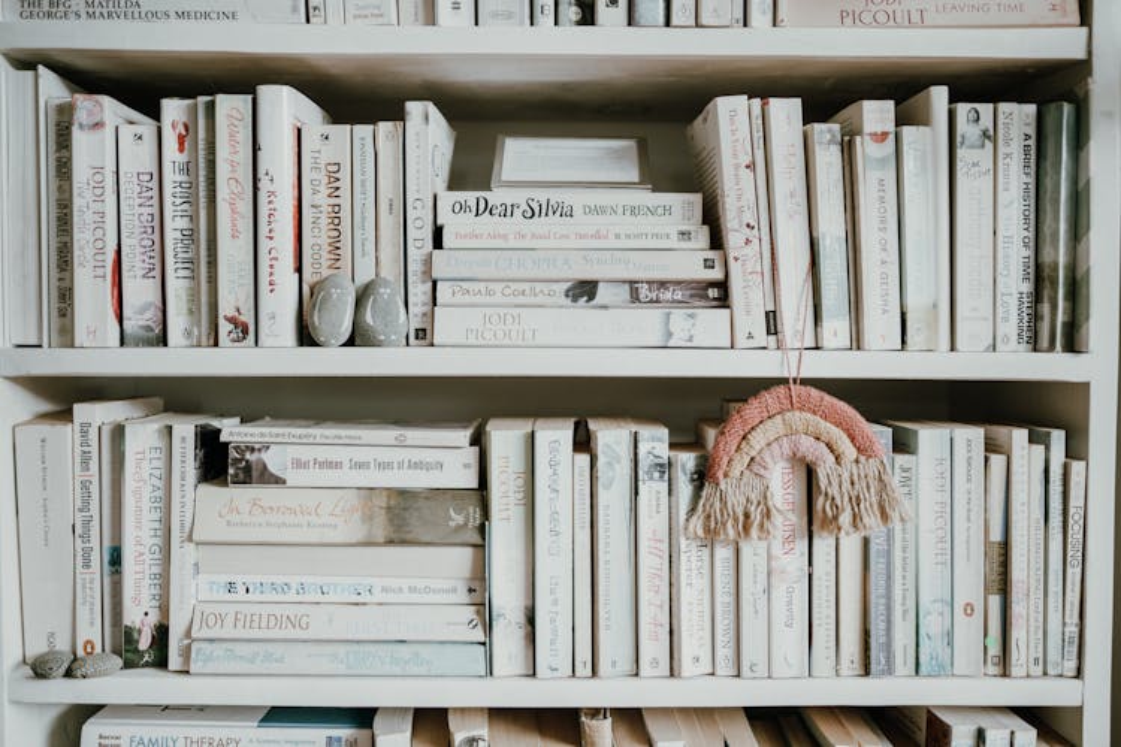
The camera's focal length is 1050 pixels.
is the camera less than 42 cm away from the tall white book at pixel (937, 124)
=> No.
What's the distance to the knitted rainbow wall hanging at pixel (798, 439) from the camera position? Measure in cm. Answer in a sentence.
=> The knitted rainbow wall hanging at pixel (798, 439) lies at roughly 70.3 cm from the camera.
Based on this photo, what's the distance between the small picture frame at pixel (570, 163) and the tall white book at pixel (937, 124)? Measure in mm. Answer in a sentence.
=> The 3D distance between the small picture frame at pixel (570, 163) and the tall white book at pixel (937, 124) comes to 252 mm.
